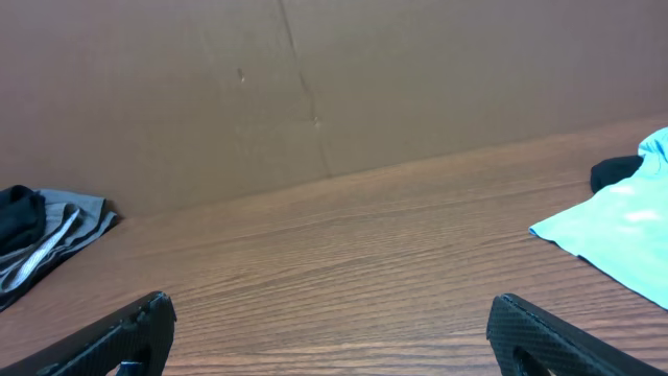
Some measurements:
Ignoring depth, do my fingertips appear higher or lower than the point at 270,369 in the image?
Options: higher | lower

higher

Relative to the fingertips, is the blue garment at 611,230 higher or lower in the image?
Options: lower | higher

higher

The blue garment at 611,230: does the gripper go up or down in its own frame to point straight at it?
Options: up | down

down

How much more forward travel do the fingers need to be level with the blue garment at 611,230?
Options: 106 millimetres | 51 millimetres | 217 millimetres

217 millimetres

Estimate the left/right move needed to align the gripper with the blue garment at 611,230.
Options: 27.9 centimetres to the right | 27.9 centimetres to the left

27.9 centimetres to the right

